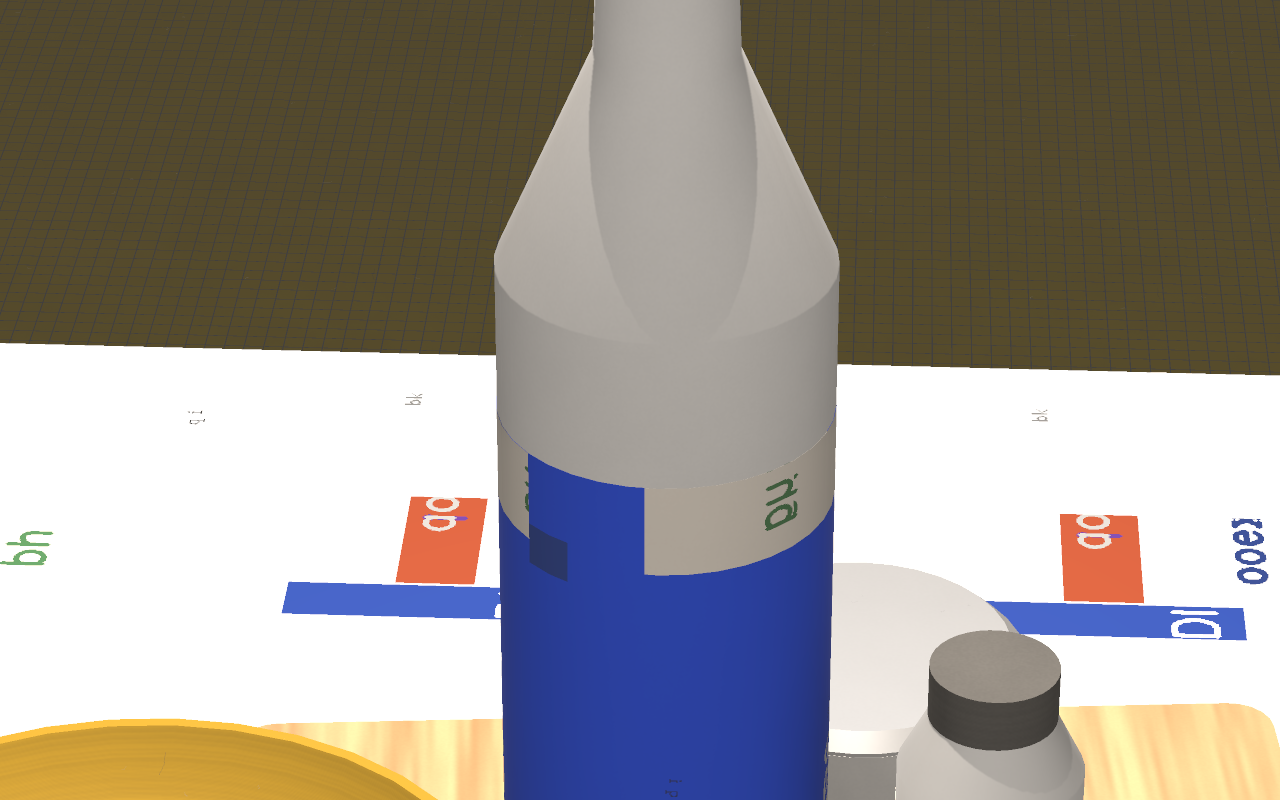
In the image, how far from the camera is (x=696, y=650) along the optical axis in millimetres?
1019

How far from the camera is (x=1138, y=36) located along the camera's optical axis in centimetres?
344.0

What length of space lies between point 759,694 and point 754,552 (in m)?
0.04

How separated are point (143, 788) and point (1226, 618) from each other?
302mm

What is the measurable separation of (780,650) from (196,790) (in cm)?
16.6

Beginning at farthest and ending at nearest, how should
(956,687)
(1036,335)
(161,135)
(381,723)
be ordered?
(161,135) → (1036,335) → (381,723) → (956,687)

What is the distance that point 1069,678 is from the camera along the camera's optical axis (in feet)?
3.95

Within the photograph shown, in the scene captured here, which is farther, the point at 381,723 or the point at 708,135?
the point at 381,723

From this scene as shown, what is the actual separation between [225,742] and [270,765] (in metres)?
0.01

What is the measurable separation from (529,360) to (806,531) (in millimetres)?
75

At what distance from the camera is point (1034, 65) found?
3.40 metres

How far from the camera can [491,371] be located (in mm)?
1344

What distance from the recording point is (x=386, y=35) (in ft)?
11.29

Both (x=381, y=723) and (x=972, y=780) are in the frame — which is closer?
(x=972, y=780)

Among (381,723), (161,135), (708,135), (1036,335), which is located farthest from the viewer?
(161,135)

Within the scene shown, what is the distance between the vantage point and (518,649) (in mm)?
1042

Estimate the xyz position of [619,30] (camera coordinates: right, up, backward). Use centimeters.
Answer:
(-0.4, 7.8, -97.1)

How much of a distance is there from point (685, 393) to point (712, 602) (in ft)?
0.18

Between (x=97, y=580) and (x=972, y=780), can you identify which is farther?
(x=97, y=580)

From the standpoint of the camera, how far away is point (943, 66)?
3.40 meters

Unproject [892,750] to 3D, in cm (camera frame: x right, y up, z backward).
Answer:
(6.1, -8.5, -112.0)

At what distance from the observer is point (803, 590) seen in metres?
1.03

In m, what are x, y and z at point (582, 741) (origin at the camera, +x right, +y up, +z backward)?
(-0.013, -0.077, -1.036)
